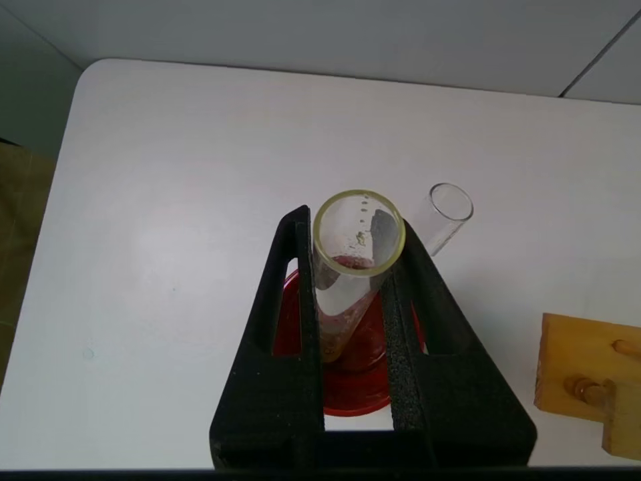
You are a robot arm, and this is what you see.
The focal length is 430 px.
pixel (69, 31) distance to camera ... 13.1 inches
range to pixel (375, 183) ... 12.9 inches
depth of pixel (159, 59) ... 14.2 inches
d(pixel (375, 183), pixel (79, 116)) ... 10.3 inches
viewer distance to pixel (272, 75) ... 13.8 inches
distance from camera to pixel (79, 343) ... 13.1 inches
